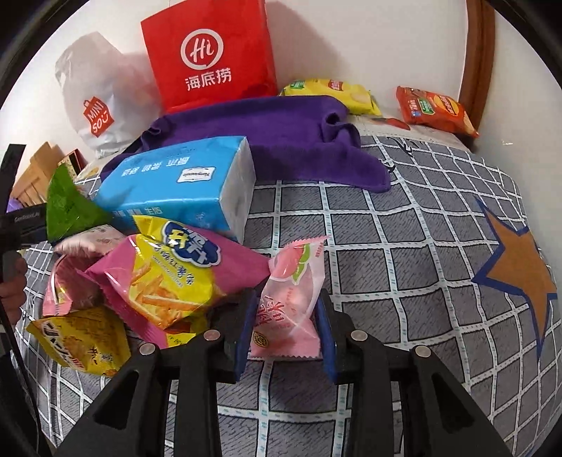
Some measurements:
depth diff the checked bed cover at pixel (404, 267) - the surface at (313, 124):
-140 mm
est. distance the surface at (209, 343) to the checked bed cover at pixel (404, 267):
138 mm
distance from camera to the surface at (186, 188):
132 mm
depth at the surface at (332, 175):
204 mm
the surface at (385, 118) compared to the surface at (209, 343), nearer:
the surface at (209, 343)
